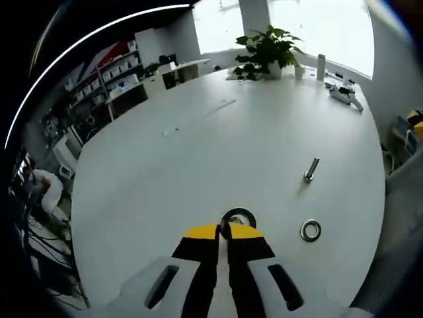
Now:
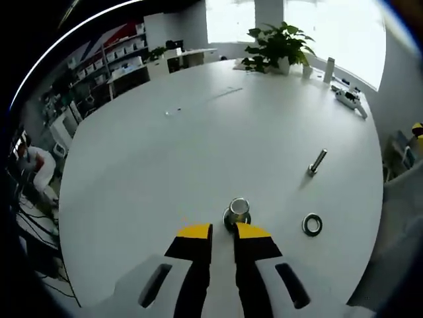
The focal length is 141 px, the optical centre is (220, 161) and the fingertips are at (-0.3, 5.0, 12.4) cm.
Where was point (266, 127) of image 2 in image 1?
[261, 138]
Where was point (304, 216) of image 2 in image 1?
[302, 222]
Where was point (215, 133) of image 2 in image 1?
[213, 149]
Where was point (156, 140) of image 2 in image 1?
[158, 161]
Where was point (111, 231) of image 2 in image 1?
[123, 248]
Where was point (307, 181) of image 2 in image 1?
[303, 188]
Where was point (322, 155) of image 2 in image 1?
[315, 162]
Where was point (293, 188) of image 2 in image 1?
[290, 196]
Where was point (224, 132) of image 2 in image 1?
[221, 147]
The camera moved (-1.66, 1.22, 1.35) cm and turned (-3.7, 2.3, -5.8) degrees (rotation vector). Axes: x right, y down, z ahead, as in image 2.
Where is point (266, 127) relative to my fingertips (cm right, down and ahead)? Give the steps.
Match in image 1: (261, 138)
Lens distortion: small
Corrected for the turn = (261, 138) rotated by (3.7, -2.3, 5.8) degrees = (258, 133)
Parallax in x = 258 - 266 = -8 px, too small to triangulate
Estimated depth ≈ 30.6 cm
Right of the camera ≈ 10.5 cm
Down from the camera ≈ -7.9 cm
From the fingertips = (right, down, depth) - fingertips = (10.5, -7.9, 30.6) - (-0.3, 5.0, 12.4) = (10.8, -12.9, 18.2) cm
Between the fingers? no
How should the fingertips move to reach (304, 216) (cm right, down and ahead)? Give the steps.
Match in image 1: (302, 222)
Lens distortion: too large to triangulate
Estimated depth ≈ 17.0 cm
Right of the camera ≈ 12.4 cm
Down from the camera ≈ 8.0 cm
From the fingertips = (right, down, depth) - fingertips = (12.4, 8.0, 17.0) - (-0.3, 5.0, 12.4) = (12.7, 3.0, 4.6) cm
Between the fingers? no
